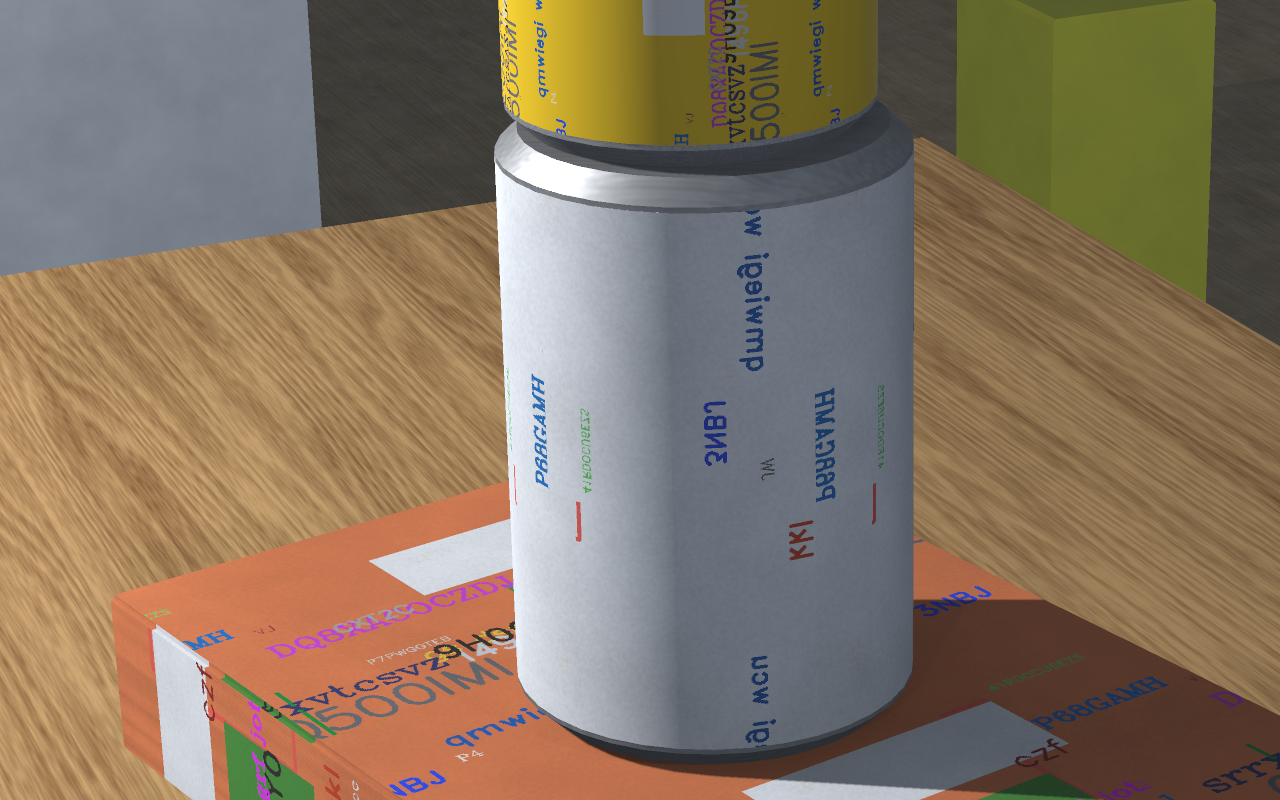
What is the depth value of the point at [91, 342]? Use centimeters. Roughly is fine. About 93 cm.
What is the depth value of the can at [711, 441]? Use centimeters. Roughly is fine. About 59 cm.
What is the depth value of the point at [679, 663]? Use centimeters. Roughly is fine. About 61 cm.
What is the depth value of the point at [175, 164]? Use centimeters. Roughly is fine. About 221 cm.
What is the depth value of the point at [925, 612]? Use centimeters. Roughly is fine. About 67 cm.
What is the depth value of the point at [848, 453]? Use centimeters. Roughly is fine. About 60 cm.
